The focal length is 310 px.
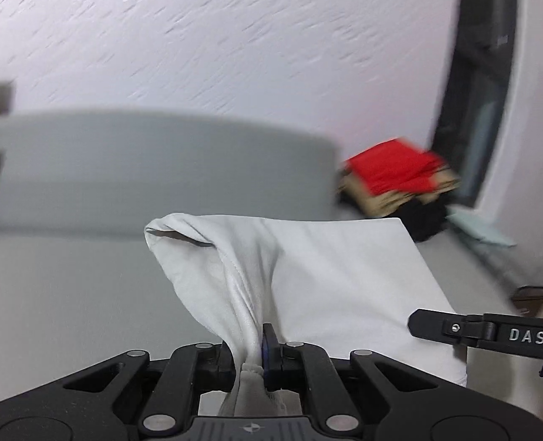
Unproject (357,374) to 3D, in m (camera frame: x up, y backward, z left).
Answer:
(-0.046, -0.085, -0.027)

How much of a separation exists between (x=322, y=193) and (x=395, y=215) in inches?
6.98

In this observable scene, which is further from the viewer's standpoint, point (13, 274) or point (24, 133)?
point (24, 133)

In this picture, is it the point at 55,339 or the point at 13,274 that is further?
the point at 13,274

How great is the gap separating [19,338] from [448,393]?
0.399 m

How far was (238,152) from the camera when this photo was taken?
2.114 ft

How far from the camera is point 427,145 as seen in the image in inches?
34.70

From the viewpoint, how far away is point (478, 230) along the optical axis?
87.0cm

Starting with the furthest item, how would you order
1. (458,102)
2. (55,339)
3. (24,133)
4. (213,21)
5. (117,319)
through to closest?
(458,102) > (213,21) > (24,133) > (117,319) > (55,339)

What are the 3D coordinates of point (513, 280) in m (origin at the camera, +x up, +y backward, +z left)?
(-0.137, -0.655, -0.670)

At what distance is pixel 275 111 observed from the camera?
0.756m

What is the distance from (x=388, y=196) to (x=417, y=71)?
45.5 centimetres

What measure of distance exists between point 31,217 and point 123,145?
245 mm

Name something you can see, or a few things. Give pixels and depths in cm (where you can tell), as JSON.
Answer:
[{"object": "grey sofa", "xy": [41, 280], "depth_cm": 35.3}, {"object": "white garment", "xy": [335, 280]}]

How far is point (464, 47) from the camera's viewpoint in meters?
0.799

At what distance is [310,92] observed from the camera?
0.749m

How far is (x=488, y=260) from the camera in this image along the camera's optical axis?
2.364 feet

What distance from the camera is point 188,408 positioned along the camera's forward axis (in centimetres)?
6.1
